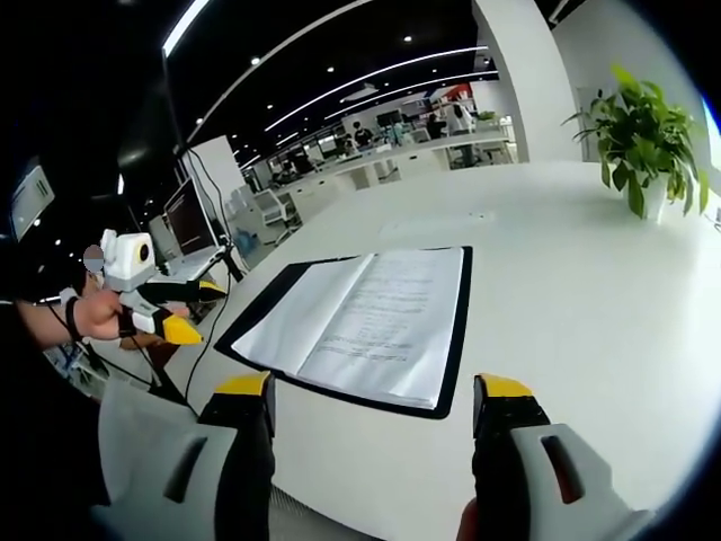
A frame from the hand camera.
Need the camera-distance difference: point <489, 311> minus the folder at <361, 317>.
Roughly -0.2 feet
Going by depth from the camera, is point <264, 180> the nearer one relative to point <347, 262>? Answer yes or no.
No
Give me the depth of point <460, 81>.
Roughly 14.6 feet
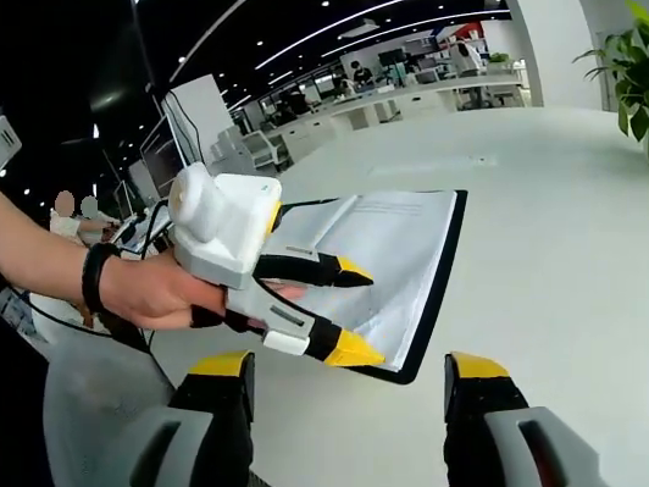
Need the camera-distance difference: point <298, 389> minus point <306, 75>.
Roughly -15.3 feet
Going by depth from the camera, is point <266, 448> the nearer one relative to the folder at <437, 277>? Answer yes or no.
Yes
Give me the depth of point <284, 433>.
Roughly 0.6 feet
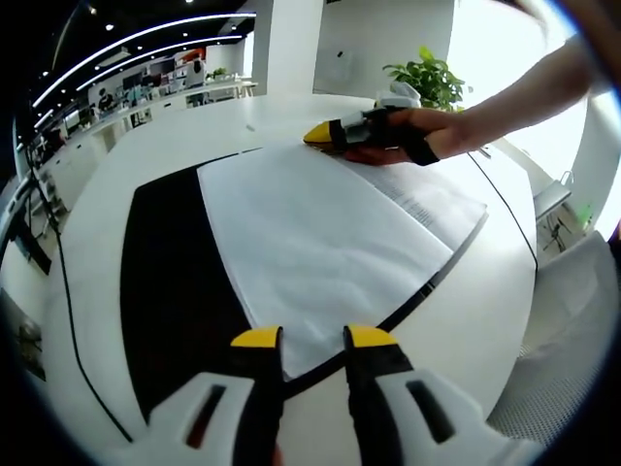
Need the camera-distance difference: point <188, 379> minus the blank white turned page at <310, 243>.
Roughly -0.3 feet
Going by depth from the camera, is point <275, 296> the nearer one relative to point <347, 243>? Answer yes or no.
Yes
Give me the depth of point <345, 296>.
Roughly 0.5 feet
